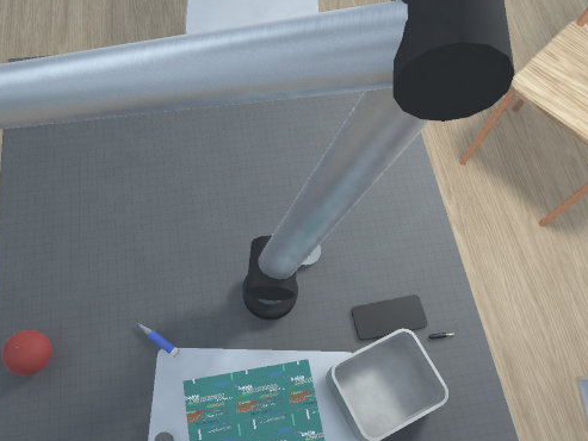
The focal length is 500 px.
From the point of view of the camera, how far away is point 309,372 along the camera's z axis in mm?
886

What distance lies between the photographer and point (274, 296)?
87.7 centimetres

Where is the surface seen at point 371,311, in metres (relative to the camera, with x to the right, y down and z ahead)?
(0.157, 0.186, 1.012)

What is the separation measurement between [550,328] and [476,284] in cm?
28.7

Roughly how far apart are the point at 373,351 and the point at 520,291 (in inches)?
42.01

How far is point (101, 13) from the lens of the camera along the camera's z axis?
2.245 metres

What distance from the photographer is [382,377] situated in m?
0.962

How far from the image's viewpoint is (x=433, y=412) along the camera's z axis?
94.4cm

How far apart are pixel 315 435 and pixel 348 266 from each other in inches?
14.05

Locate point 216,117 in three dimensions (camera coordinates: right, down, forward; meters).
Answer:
(-0.185, -0.245, 1.199)

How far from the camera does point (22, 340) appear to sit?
0.870 metres

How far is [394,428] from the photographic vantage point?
2.808 feet

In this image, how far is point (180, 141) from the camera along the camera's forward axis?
45.78 inches

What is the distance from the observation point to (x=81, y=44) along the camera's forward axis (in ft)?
7.092

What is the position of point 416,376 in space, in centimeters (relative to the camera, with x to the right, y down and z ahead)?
(23.9, 30.3, 96.8)

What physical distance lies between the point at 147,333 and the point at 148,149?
431mm
